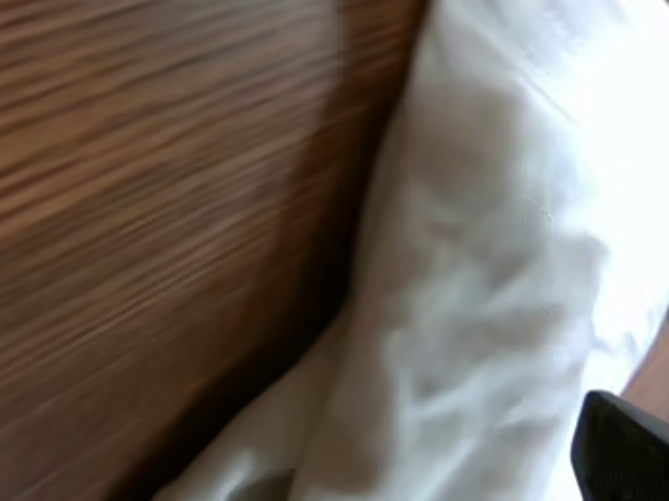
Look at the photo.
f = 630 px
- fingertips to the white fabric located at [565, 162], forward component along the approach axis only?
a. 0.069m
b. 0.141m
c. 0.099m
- a.
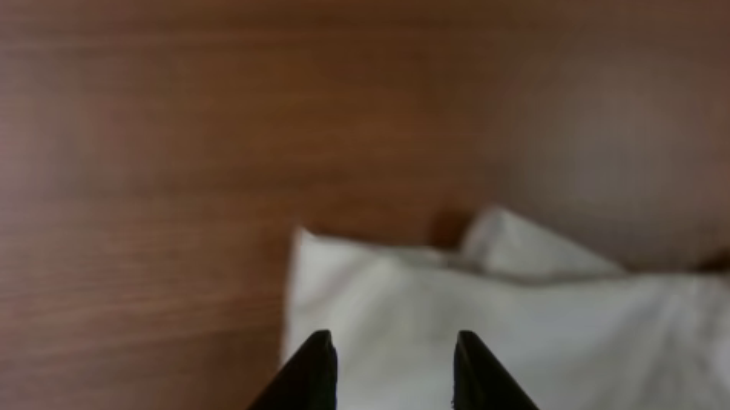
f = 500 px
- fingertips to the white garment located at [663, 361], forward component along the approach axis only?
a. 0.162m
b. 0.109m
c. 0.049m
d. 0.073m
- b.
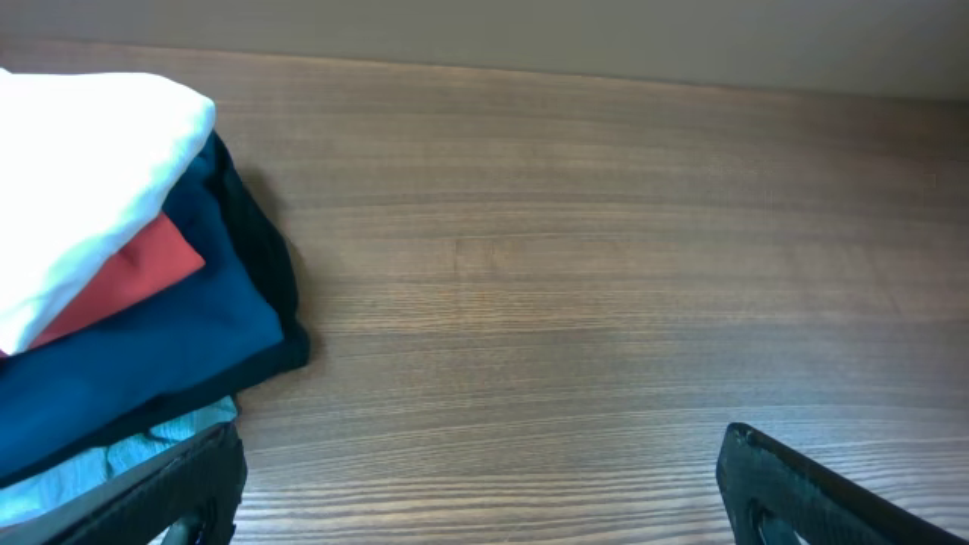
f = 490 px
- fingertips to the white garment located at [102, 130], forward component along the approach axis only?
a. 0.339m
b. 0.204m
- b.
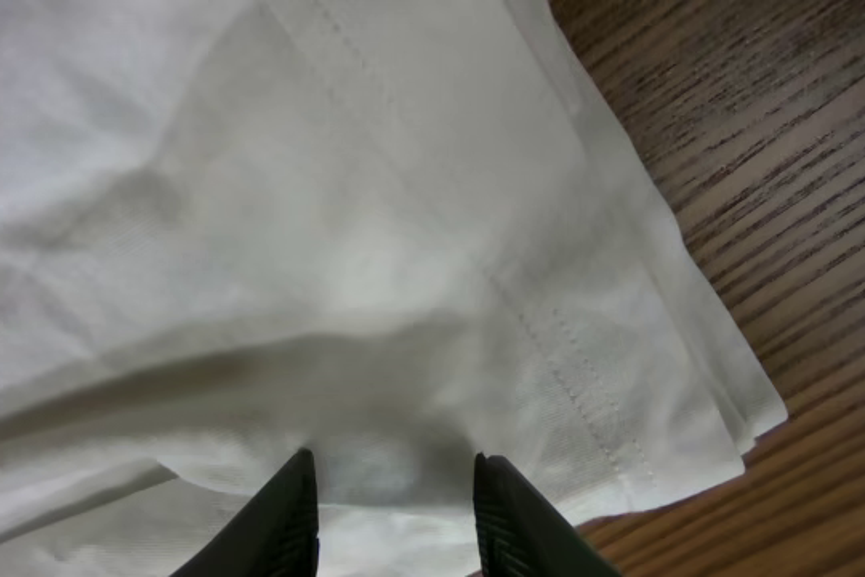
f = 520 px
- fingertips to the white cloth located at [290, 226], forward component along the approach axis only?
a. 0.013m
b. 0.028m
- b.
